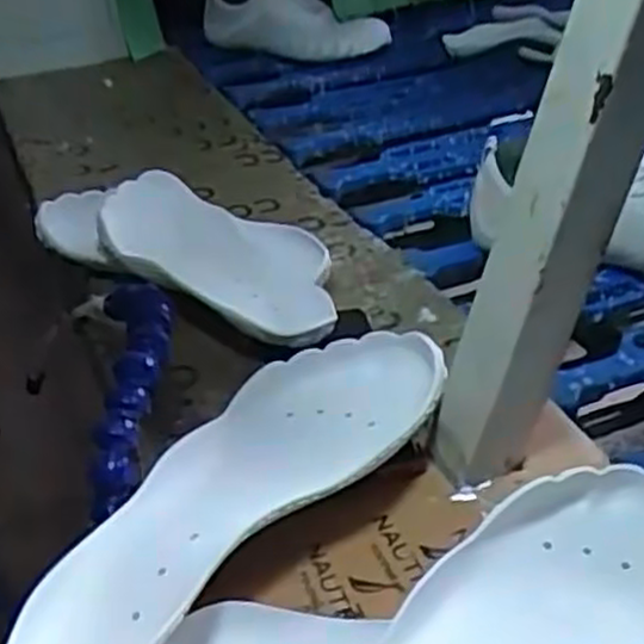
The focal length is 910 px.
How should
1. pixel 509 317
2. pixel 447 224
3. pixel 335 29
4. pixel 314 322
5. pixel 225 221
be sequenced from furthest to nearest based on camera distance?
pixel 335 29 → pixel 447 224 → pixel 225 221 → pixel 314 322 → pixel 509 317

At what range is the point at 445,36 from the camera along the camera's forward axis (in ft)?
4.332

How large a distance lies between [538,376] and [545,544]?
88 mm

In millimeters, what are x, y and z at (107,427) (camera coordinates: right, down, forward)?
(-111, 54, 467)

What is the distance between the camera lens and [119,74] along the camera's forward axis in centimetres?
110.8

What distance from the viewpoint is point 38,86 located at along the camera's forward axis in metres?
1.100

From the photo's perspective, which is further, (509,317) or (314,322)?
(314,322)

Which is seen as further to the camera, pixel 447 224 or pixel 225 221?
pixel 447 224

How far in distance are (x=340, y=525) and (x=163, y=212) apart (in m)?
0.348

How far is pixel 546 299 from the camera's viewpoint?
0.458 m

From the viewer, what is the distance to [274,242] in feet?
2.277

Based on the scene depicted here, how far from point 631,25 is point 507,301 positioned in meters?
0.143

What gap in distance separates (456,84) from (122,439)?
89.4cm

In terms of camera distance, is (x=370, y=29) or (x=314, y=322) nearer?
(x=314, y=322)

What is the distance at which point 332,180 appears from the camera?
945mm

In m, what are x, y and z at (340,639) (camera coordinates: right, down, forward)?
(0.008, 0.141, 0.402)

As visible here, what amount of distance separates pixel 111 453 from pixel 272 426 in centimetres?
10.5

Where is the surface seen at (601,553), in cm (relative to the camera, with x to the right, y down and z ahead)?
(13.5, 11.2, 43.8)

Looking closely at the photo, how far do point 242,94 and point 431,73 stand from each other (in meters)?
0.252

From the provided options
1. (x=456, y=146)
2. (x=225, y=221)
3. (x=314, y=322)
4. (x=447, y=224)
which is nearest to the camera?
(x=314, y=322)

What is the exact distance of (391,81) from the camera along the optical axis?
3.929ft

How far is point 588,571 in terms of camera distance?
1.414 feet

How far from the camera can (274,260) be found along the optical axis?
68.0 centimetres
